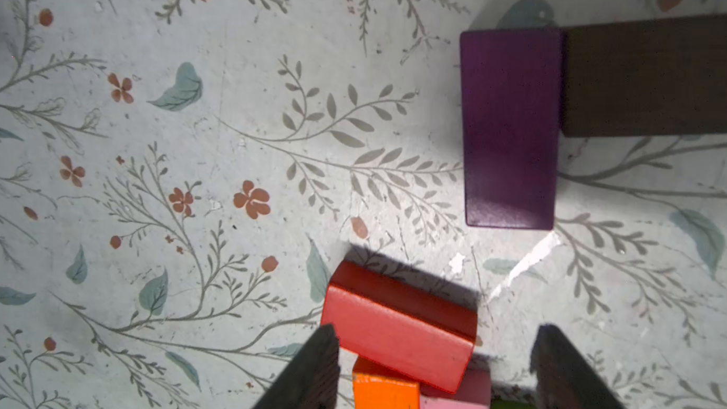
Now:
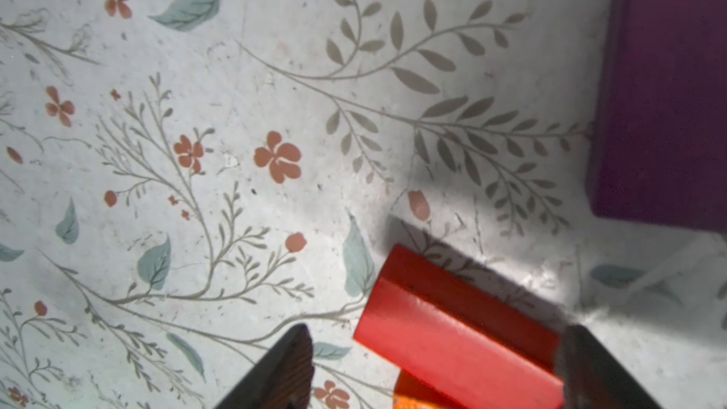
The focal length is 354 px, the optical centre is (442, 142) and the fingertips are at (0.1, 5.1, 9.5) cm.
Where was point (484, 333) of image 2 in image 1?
[414, 317]
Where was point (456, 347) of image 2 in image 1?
[392, 329]
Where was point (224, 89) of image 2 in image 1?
[208, 151]
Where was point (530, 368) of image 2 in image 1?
[448, 336]
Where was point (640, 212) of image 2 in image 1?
[495, 221]
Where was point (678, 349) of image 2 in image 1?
[550, 315]
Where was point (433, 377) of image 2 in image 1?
[379, 356]
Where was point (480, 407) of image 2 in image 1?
[416, 372]
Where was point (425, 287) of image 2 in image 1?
[368, 289]
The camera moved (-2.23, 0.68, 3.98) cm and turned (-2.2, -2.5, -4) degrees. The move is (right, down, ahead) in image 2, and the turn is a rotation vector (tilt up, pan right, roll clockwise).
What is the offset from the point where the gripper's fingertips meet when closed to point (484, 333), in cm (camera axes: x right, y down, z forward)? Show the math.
Same point in image 1: (414, 317)
Lens distortion: small
Without the rotation = (414, 317) rotated by (2.2, 2.5, 4) degrees = (418, 298)
Parallax in x = 418 - 484 = -66 px
Pixels from centre = 418 - 442 = -24 px
Depth = (focal length * move right - pixels from centre * move ahead) / parallax = (354 * (-2.23) - (-24) * 3.98) / (-66) = (-789.42 - (-95.52)) / (-66) = -693.9 / (-66) = 10.5 cm
Right of the camera ~ 1.2 cm
Down from the camera ~ 5.3 cm
Offset = (right, down, depth) - fingertips = (1.2, 5.3, 10.5) - (0.1, 5.1, 9.5) = (1.1, 0.2, 1.0) cm
Between the fingers? maybe
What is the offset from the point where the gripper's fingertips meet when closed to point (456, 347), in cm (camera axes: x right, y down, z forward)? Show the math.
Same point in image 1: (392, 329)
Lens distortion: small
Without the rotation = (392, 329) rotated by (2.2, 2.5, 4) degrees = (396, 308)
Parallax in x = 396 - 456 = -60 px
Pixels from centre = 396 - 442 = -46 px
Depth = (focal length * move right - pixels from centre * move ahead) / parallax = (354 * (-2.23) - (-46) * 3.98) / (-60) = (-789.42 - (-183.08)) / (-60) = -606.34 / (-60) = 10.1 cm
Right of the camera ~ 0.4 cm
Down from the camera ~ 5.5 cm
Offset = (right, down, depth) - fingertips = (0.4, 5.5, 10.1) - (0.1, 5.1, 9.5) = (0.3, 0.4, 0.6) cm
Between the fingers? yes
